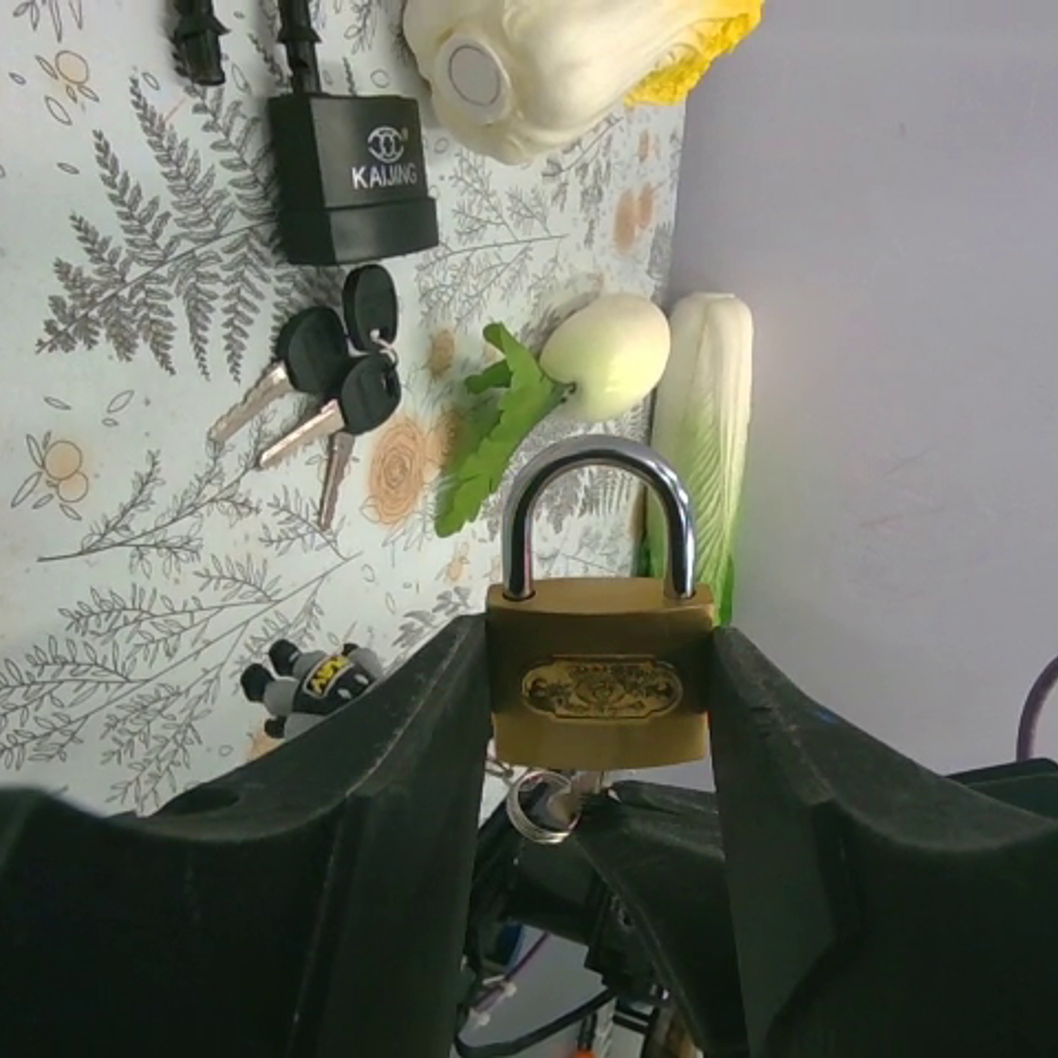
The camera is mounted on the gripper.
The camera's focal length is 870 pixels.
**A box must be placed so both the thin key located at (311, 364) and the brass padlock are to its left in the image. Which one should it sit just beside, the brass padlock or the thin key located at (311, 364)?**
the brass padlock

**If both were identical tools, which would look larger to this wrist camera, the thin key located at (311, 364) or the brass padlock?**
the brass padlock

**At a constant speed, which of the brass padlock or the thin key located at (311, 364) would the camera reach sooner if heading straight for it?**
the brass padlock

**If this photo were cropped to just its left half, would most of the thin key located at (311, 364) survive the crop?**
yes

